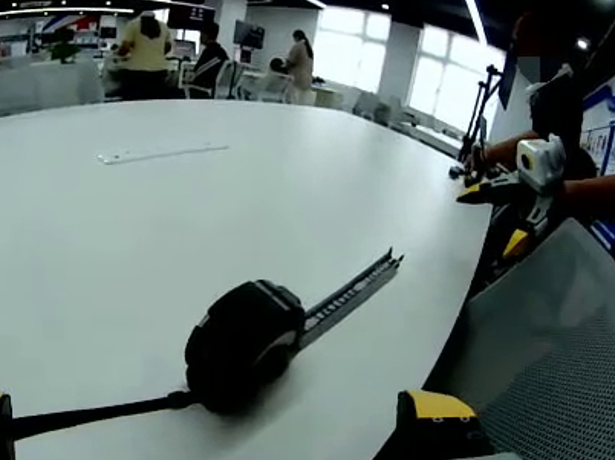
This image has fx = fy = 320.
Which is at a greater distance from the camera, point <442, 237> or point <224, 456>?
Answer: point <442, 237>
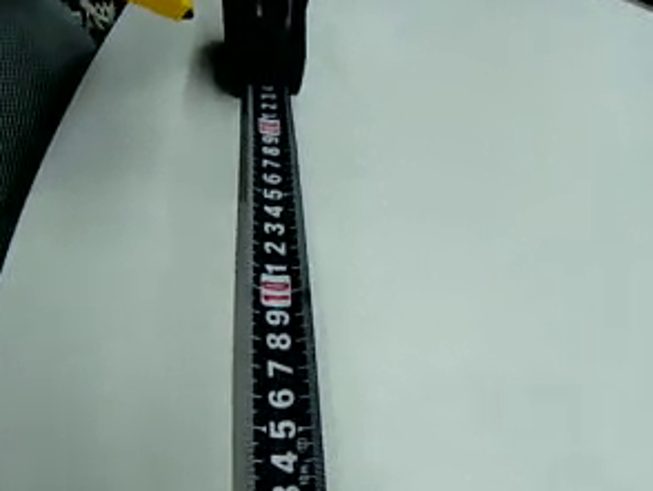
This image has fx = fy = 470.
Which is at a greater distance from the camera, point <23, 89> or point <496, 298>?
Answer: point <23, 89>
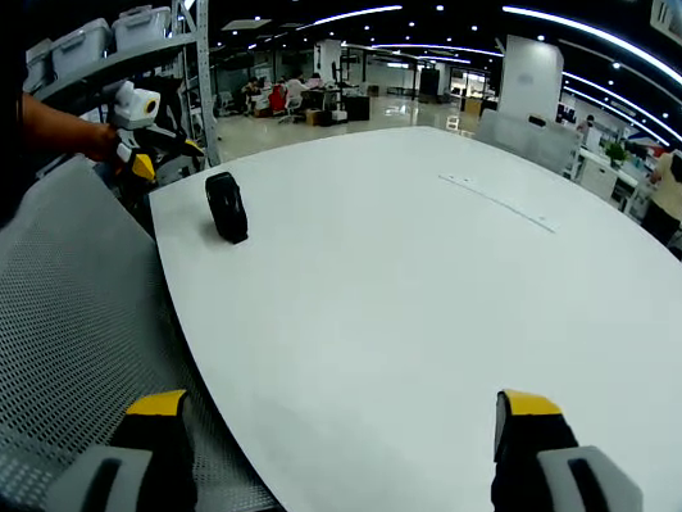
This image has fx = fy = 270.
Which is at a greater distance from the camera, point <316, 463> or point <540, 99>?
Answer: point <540, 99>
